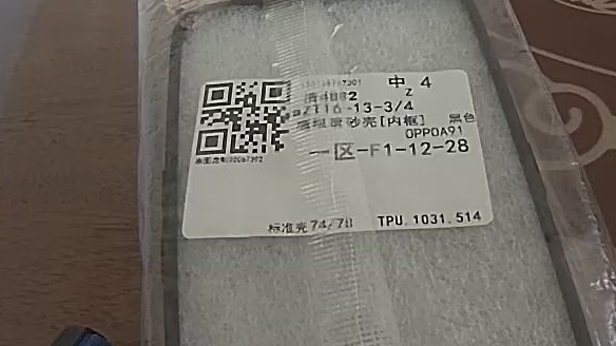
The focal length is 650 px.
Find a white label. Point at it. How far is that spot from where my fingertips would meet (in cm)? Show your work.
Where the fingertips would meet: at (381, 319), depth ≈ 13.1 cm
White label: at (327, 153), depth ≈ 12.9 cm
Ahead = object depth - fingertip depth = 12.9 - 13.1 = -0.2 cm
Right of the fingertips ≈ -1.1 cm
Down from the fingertips ≈ -3.4 cm
Distance = √(ahead² + right² + down²) = √((-0.2)² + (-1.1)² + (-3.4)²) = 3.6 cm
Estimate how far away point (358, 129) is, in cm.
13.3
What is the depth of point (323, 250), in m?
0.116
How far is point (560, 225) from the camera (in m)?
0.120
